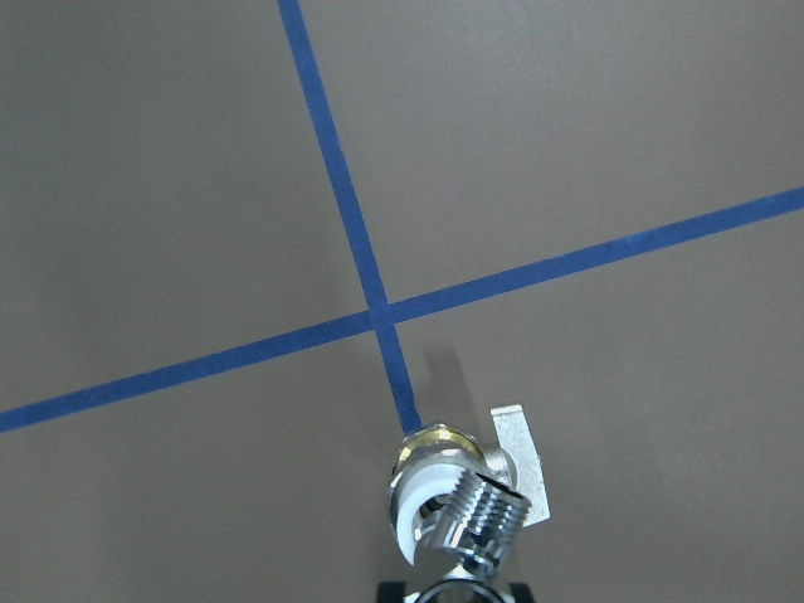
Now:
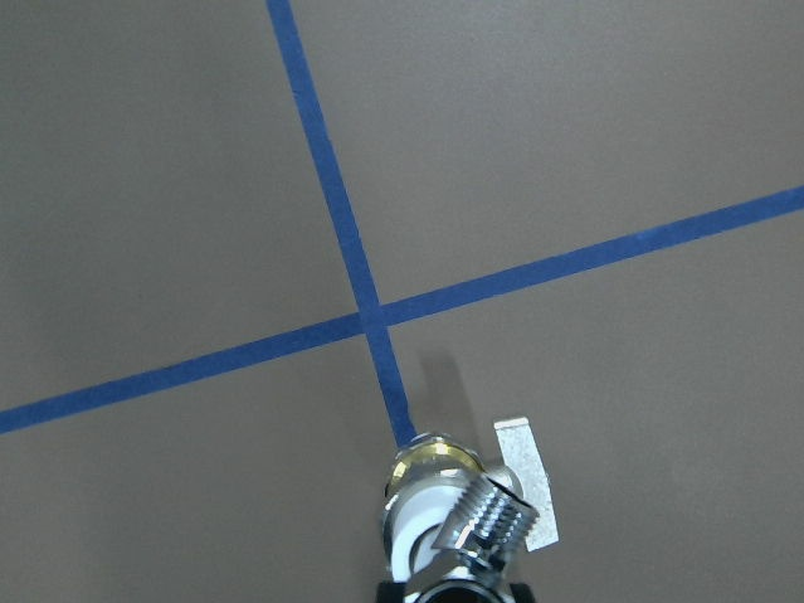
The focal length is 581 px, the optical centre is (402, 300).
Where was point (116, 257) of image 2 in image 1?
[146, 259]
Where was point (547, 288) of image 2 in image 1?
[543, 288]
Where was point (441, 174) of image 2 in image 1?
[444, 183]
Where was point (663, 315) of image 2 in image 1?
[651, 313]
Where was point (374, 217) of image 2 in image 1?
[383, 222]
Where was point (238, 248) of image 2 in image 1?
[258, 251]
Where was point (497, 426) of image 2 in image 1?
[493, 412]
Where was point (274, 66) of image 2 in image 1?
[292, 84]
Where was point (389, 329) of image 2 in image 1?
[396, 326]
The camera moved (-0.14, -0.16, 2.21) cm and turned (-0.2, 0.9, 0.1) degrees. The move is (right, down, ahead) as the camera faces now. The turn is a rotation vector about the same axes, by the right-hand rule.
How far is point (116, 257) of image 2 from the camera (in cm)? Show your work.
Match in image 1: (146, 259)
Lens distortion: small
With the camera's turn undone = (146, 259) rotated by (0.2, -0.9, -0.1) degrees = (135, 257)
Disparity in x = 135 − 116 = 19 px
Pixels from centre = 135 − 402 = -267 px
Depth = (focal length × move right − pixels from centre × move ahead) ÷ disparity = (581 × (-0.14) − (-267) × 2.21) ÷ 19 = (-81.34 − (-590.07)) ÷ 19 = 508.73 ÷ 19 = 26.8 cm
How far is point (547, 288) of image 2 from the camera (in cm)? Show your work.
Match in image 1: (543, 288)
Lens distortion: small
With the camera's turn undone = (543, 288) rotated by (0.2, -0.9, -0.1) degrees = (533, 286)
Disparity in x = 533 − 547 = -14 px
Pixels from centre = 533 − 402 = 131 px
Depth = (focal length × move right − pixels from centre × move ahead) ÷ disparity = (581 × (-0.14) − 131 × 2.21) ÷ (-14) = (-81.34 − 289.51) ÷ (-14) = -370.85 ÷ (-14) = 26.5 cm
